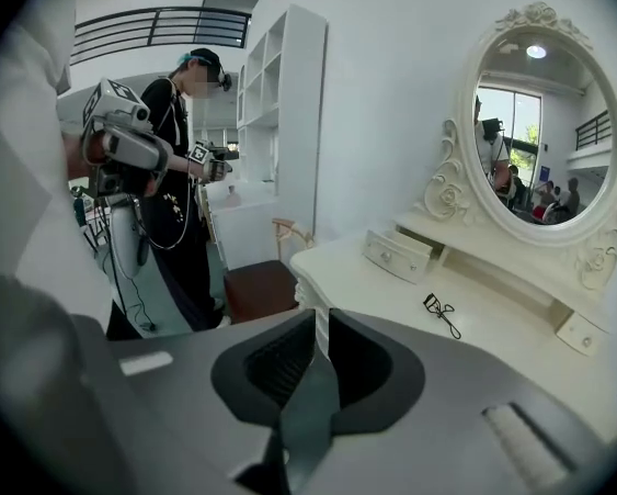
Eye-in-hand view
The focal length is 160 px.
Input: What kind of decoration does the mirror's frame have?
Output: The frame has ornate carved scrolls and floral shapes.
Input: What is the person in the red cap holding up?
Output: The cap is black, not red
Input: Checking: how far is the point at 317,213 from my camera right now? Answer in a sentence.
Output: The point at 317,213 lies at roughly 1076 millimeters from the camera.
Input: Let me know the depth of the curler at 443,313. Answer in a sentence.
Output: The range from the camera to the curler at 443,313 is 270 millimeters.
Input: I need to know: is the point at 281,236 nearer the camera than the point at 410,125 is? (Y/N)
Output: N
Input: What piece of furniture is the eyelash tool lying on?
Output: A cream-white dressing table
